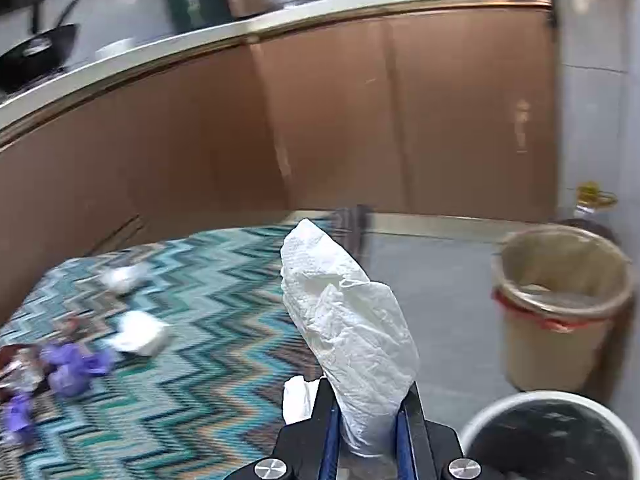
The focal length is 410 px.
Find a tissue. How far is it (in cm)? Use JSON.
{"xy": [348, 317], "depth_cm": 10.9}
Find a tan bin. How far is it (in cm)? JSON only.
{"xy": [562, 282], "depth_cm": 80.5}
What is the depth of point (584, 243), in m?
0.737
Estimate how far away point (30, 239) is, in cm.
58.7
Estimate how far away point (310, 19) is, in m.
0.981
